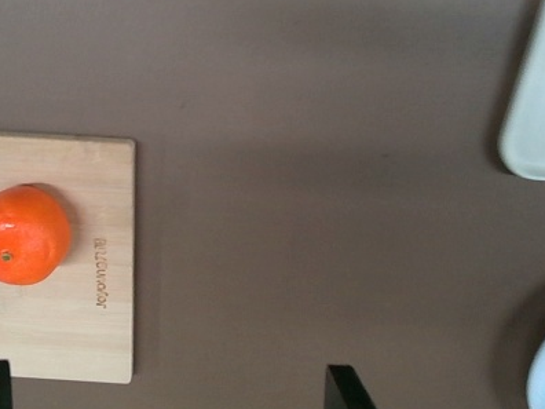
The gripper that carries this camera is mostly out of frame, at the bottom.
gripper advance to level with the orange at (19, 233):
9 inches
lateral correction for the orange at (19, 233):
left by 5 inches
